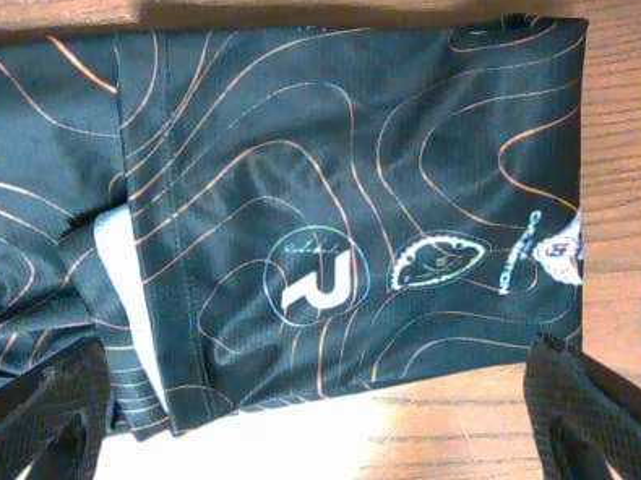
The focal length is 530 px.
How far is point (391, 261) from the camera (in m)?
0.22
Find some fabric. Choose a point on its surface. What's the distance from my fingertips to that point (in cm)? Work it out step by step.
Where the fingertips would meet: pixel (312, 379), depth: about 9.5 cm
Fabric: pixel (338, 164), depth: about 21.1 cm
Ahead = object depth - fingertip depth = 21.1 - 9.5 = 11.6 cm
Right of the fingertips: about 1.0 cm
Down from the fingertips: about -4.3 cm
Distance = sqrt(ahead^2 + right^2 + down^2) = sqrt(11.6^2 + 1.0^2 + (-4.3)^2) = 12.4 cm
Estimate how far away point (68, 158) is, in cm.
21.0
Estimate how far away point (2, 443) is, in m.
0.07
